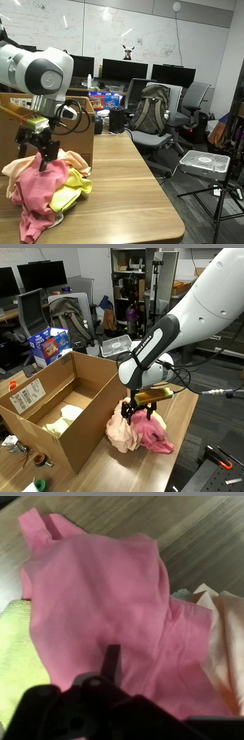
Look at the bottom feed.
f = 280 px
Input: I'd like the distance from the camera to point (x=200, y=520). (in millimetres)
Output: 288 mm.
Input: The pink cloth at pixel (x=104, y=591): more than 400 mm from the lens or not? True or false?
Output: False.
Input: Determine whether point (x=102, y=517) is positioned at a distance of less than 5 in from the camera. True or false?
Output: False.
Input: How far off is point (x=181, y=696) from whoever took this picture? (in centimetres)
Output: 16.1 cm.
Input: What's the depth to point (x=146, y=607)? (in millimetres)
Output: 162 mm.
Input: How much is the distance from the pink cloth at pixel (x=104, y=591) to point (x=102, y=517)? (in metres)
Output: 0.144 m.
